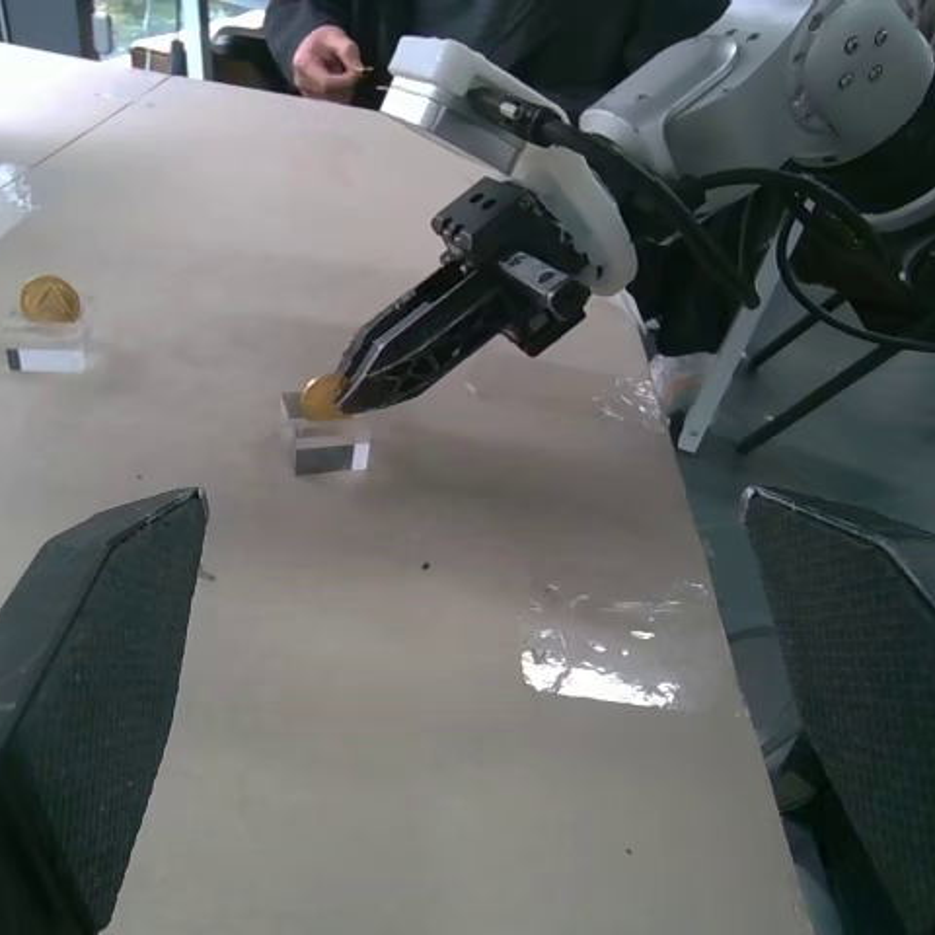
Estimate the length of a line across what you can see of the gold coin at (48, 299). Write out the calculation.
Actual span ≈ 2.2 cm
Edges: (20, 299), (78, 299)
Span in the image = 78 - 20 = 58 px
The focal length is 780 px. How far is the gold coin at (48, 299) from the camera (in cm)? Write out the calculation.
Depth = focal length · actual span / span in the image = 780 · 2.2 / 58 = 29.6 cm
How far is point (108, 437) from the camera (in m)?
0.284
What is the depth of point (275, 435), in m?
0.297
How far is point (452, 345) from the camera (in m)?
0.269
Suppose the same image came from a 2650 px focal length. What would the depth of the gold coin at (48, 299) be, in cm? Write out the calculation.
Depth = focal length · actual span / span in the image = 2650 · 2.2 / 58 = 100.5 cm
